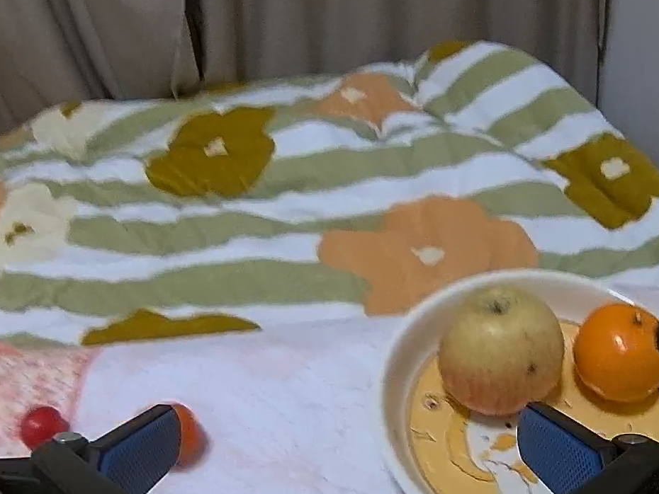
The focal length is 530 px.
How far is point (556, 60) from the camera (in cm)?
125.3
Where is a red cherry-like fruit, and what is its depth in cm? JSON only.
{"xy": [40, 422], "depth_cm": 28.8}
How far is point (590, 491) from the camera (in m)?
0.078
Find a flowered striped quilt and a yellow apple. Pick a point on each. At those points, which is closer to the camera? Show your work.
Flowered striped quilt: pixel (264, 204), depth ≈ 80.5 cm
Yellow apple: pixel (500, 354), depth ≈ 25.9 cm
Compare the depths: 25.9 < 80.5
Closer: yellow apple
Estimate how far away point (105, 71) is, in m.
1.102
